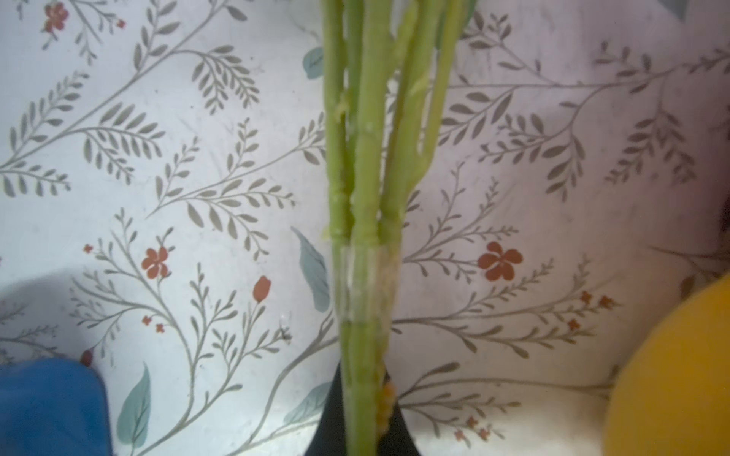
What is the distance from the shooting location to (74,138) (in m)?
0.113

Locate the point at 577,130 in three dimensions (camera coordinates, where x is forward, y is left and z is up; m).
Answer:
(0.093, -0.079, 0.032)

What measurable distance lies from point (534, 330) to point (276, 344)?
99mm

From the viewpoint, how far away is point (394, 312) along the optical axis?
9.9 cm

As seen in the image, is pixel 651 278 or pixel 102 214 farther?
pixel 102 214

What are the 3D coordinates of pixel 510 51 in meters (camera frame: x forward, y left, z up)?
(0.096, -0.056, 0.060)

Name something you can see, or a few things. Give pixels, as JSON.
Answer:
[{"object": "clear tape band", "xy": [365, 284]}]

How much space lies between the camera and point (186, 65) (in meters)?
0.108

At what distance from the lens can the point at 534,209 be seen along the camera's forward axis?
0.094m

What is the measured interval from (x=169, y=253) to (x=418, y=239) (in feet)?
0.341

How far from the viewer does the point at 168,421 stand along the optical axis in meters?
0.107

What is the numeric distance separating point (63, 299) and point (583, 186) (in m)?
0.218

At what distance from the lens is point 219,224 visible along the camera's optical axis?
0.348ft

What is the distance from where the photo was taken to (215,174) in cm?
10.6

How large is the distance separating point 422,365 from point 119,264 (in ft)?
0.437

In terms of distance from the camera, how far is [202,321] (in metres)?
0.106
